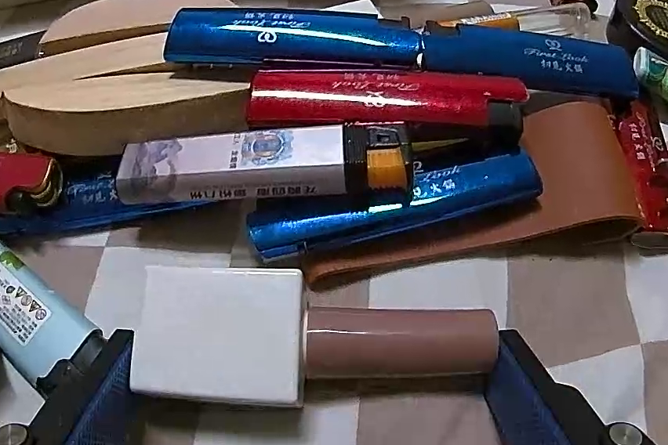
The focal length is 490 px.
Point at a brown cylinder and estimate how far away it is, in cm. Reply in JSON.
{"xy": [345, 342], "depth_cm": 10.2}
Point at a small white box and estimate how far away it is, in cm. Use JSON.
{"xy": [219, 332], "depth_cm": 10.3}
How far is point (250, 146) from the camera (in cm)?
12.3
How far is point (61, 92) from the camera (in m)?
0.137
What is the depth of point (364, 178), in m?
0.119
